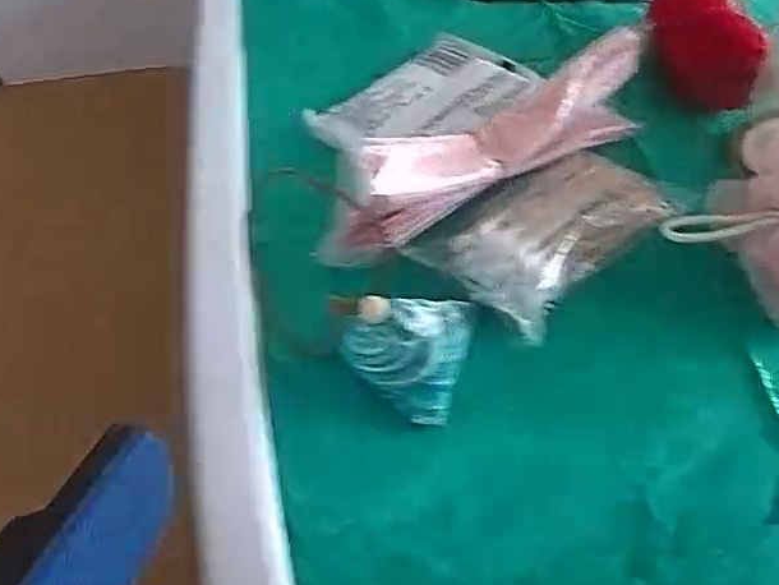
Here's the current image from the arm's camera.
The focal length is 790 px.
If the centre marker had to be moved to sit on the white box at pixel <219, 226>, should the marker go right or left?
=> left
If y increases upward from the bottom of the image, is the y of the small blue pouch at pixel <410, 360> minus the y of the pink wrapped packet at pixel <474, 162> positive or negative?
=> negative
